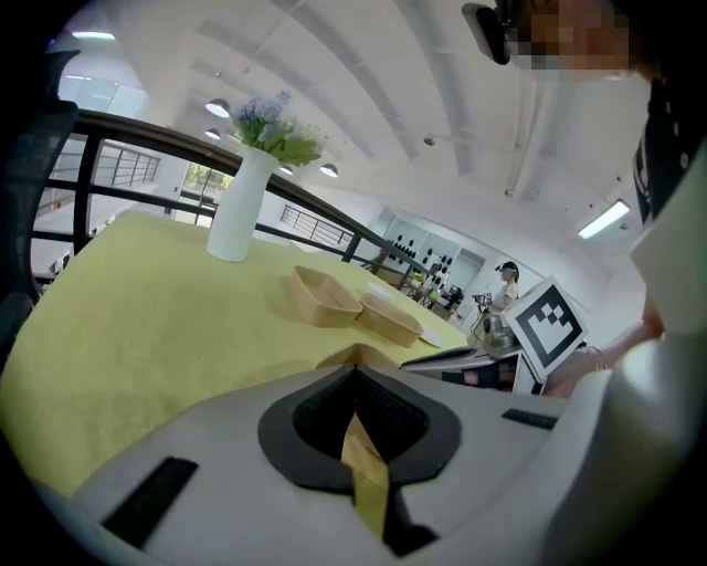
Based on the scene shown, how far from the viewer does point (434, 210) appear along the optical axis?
12.018 ft

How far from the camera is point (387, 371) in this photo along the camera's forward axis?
0.10 m

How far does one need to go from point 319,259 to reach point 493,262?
3943mm

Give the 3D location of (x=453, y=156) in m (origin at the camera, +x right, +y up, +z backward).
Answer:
(2.120, 2.697, -2.771)

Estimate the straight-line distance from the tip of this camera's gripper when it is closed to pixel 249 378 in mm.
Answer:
117

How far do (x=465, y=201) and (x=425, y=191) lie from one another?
1033 millimetres

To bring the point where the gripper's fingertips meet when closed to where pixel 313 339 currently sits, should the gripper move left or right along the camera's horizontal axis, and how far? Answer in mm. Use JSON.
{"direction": "left", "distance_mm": 69}

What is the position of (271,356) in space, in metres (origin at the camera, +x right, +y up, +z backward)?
(-0.095, -0.085, -0.167)

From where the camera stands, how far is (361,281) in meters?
0.74

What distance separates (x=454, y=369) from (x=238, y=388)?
0.20 meters

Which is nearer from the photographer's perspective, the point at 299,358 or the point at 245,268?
the point at 299,358

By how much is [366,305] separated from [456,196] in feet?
14.21

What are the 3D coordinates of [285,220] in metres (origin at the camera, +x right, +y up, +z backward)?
(-2.314, 2.040, -5.143)

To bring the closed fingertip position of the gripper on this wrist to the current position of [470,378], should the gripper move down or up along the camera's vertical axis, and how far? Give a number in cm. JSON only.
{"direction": "down", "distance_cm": 3.9}

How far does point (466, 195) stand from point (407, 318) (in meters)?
4.24

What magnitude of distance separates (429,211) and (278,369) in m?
4.45

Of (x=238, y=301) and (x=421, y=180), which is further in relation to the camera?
(x=421, y=180)

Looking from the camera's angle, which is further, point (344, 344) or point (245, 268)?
point (245, 268)

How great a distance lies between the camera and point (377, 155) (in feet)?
13.38

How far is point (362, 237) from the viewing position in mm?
1204

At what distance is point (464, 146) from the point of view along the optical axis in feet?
7.62

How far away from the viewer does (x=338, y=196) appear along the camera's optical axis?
206.77 inches

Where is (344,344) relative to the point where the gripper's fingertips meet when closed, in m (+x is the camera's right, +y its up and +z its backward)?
(-0.026, -0.049, -0.150)

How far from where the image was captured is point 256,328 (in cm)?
19.4

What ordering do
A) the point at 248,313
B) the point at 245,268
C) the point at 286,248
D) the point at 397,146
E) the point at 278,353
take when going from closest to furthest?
the point at 278,353
the point at 248,313
the point at 245,268
the point at 286,248
the point at 397,146

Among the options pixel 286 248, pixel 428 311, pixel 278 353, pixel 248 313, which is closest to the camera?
pixel 278 353

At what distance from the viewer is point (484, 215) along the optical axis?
2.96m
